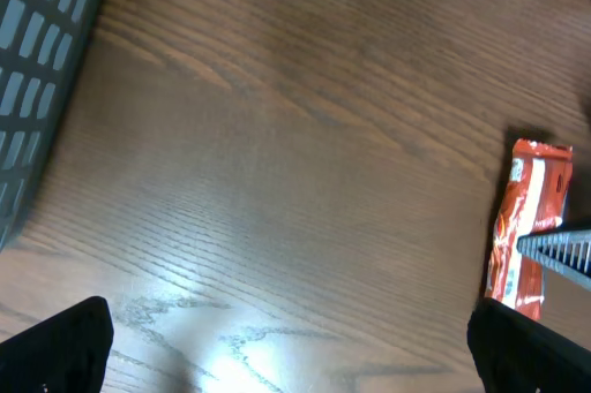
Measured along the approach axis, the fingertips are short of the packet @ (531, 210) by 21 cm.
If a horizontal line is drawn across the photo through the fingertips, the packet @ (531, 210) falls above it.
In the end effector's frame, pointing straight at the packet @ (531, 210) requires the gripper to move down.
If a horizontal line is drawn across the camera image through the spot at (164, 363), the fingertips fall above it.
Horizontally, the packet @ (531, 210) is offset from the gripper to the right.
